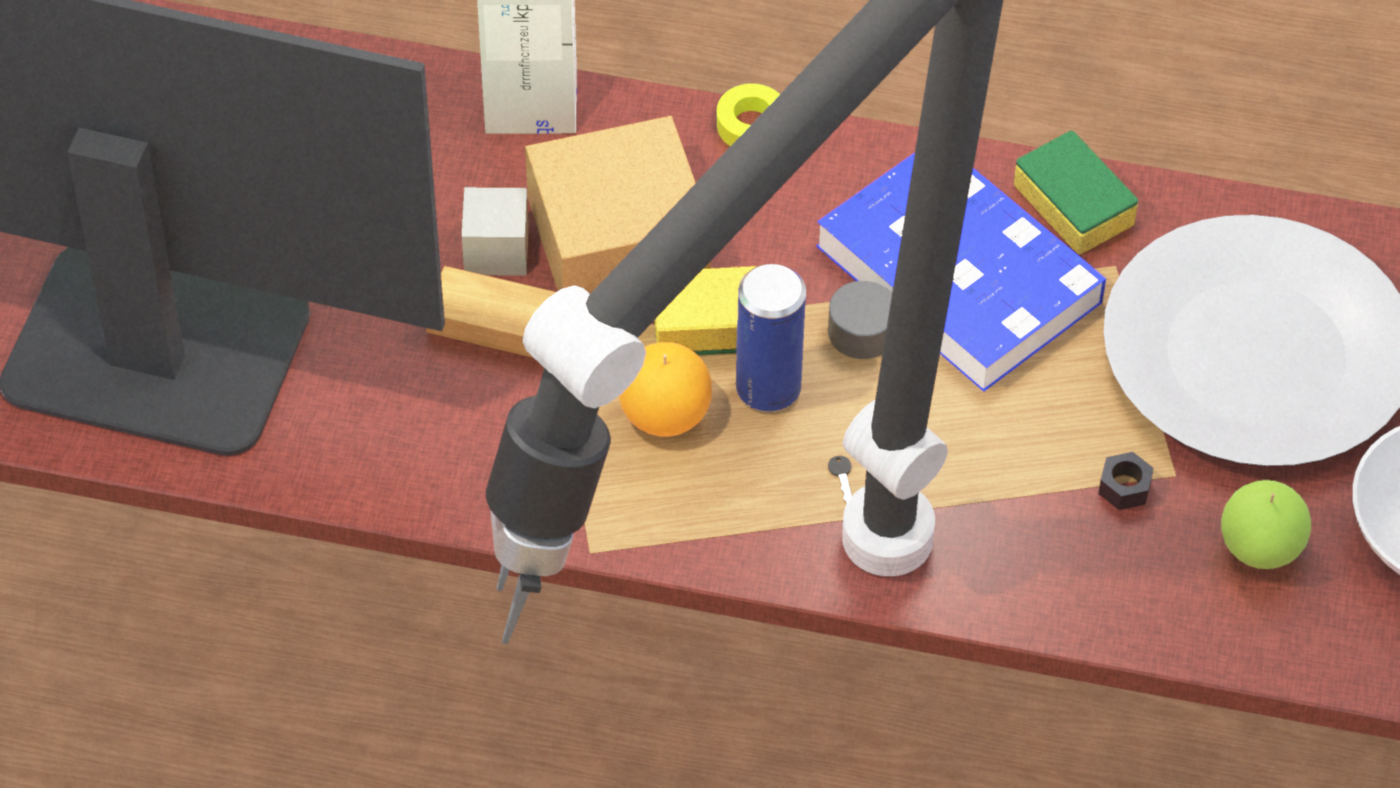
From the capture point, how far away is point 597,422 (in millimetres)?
2499

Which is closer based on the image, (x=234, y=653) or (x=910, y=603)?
(x=910, y=603)

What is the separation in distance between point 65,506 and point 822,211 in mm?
1019

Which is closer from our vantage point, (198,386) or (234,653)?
(198,386)

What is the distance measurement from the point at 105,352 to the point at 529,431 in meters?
0.699

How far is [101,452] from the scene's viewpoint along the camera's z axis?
301.9 cm

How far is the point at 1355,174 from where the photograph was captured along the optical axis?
160.52 inches

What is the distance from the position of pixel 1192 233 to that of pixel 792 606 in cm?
48.7

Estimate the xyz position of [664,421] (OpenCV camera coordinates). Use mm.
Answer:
(-28, 22, 2988)

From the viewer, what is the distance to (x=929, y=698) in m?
3.688

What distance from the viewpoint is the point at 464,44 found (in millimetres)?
4177

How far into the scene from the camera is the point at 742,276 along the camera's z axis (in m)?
3.077

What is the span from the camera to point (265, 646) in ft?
12.198

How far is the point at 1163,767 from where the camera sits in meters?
3.645

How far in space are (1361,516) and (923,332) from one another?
0.440 meters

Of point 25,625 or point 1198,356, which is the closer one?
point 1198,356

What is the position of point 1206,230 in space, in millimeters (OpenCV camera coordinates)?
(419, -135, 3130)
